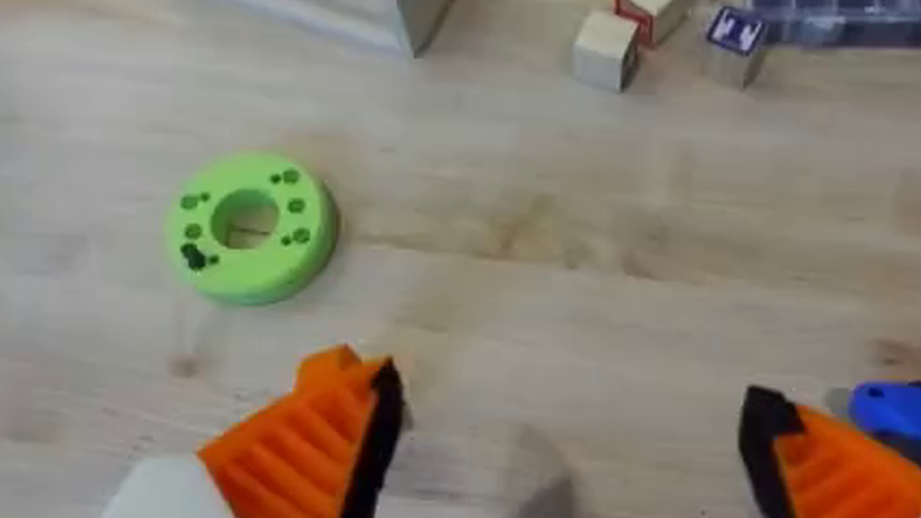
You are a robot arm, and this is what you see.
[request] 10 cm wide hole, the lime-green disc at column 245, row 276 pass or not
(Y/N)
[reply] Y.
